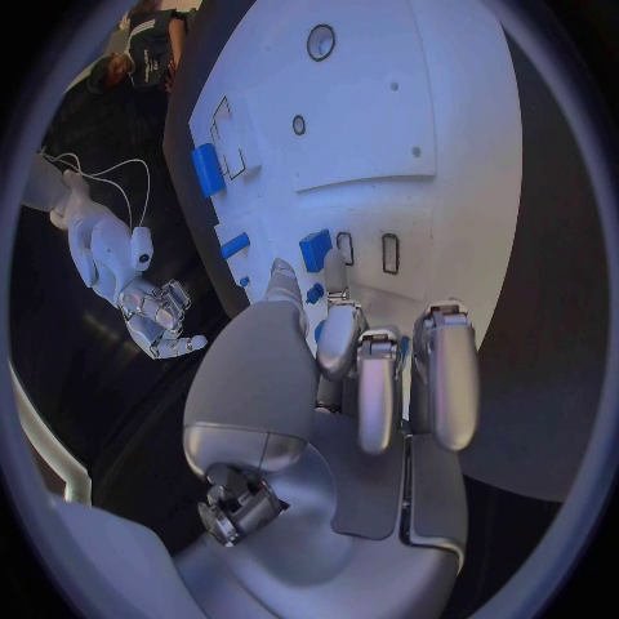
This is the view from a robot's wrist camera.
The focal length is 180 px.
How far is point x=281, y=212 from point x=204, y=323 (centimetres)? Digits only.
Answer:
121.3
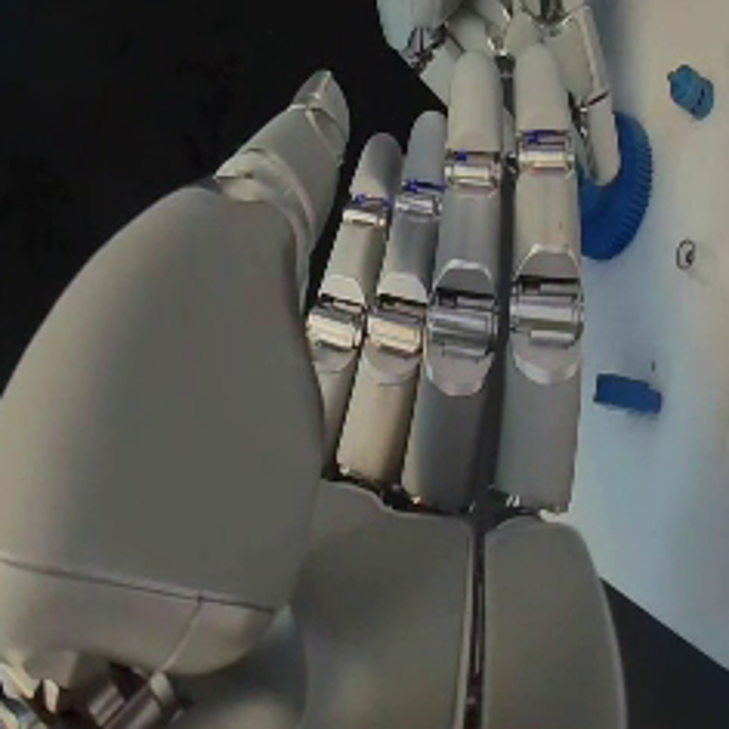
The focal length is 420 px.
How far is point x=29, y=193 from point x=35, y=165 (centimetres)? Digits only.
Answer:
4.0
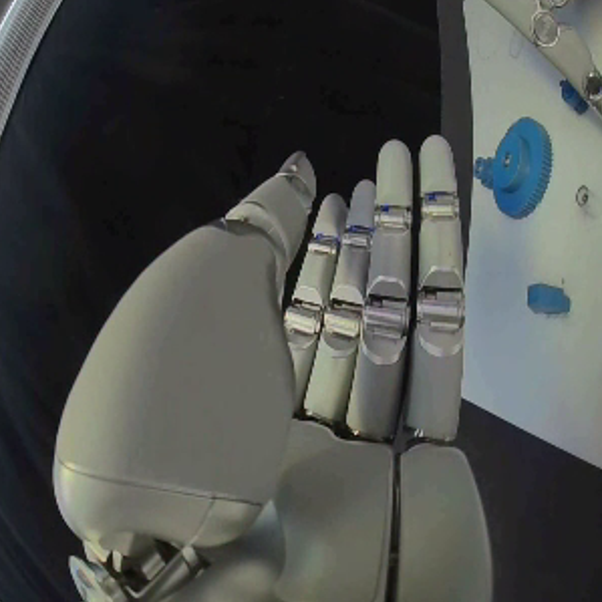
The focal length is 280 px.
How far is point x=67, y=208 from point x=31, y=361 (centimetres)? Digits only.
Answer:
40.9
